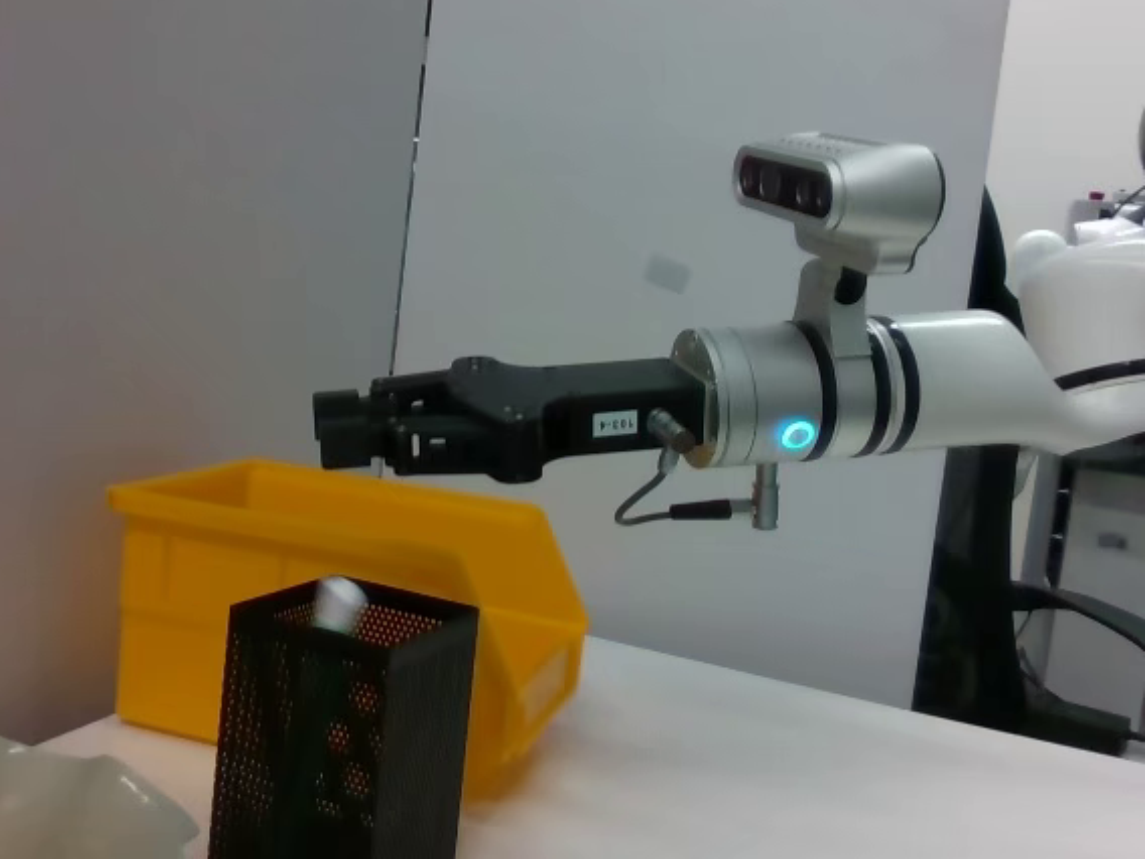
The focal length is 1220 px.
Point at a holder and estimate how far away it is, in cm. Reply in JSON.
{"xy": [341, 741], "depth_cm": 43.9}
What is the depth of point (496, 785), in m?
0.591
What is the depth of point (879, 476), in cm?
84.5
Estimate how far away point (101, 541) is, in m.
0.657
